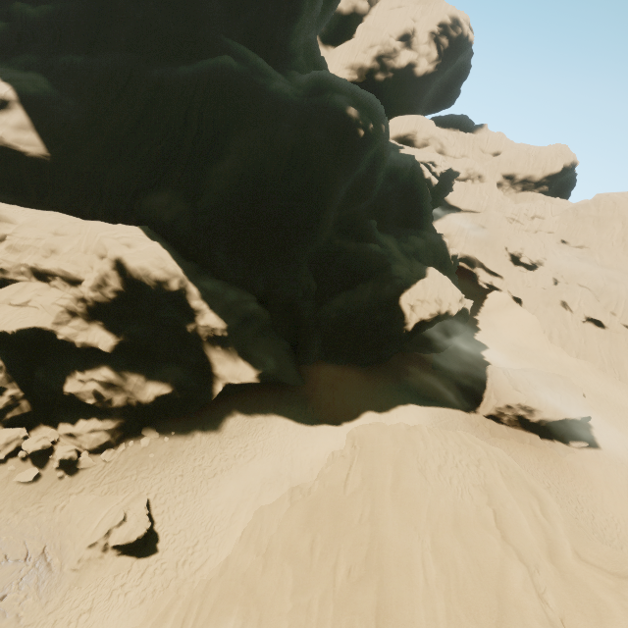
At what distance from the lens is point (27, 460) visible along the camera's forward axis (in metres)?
18.2

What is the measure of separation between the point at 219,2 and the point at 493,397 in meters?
50.8

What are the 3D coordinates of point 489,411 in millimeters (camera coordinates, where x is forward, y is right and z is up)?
(34219, 19088, -10640)

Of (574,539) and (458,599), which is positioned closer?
(458,599)

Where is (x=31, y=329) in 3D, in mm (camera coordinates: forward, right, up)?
(19141, -17197, -927)

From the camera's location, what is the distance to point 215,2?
3141 centimetres

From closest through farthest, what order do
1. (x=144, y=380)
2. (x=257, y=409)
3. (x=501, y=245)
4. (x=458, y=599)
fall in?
(x=458, y=599) → (x=144, y=380) → (x=257, y=409) → (x=501, y=245)

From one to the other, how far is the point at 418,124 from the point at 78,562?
9537 centimetres

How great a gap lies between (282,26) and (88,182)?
28101mm

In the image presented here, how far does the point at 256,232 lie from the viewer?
106 feet

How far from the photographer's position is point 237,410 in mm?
27047

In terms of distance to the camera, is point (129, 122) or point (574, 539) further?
point (129, 122)

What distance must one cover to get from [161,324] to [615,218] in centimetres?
7738

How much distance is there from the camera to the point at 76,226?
23.6 metres

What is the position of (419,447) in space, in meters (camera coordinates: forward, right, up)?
(14.69, 4.93, -6.27)

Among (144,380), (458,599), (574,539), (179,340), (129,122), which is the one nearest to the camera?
(458,599)

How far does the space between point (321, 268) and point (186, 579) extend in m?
30.3

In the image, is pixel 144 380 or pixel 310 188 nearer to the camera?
pixel 144 380

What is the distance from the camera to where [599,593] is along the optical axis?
947cm

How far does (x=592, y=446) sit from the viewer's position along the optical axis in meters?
32.3

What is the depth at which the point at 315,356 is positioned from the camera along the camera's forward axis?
111 feet

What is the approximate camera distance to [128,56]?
1198 inches

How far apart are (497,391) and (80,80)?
5227 cm
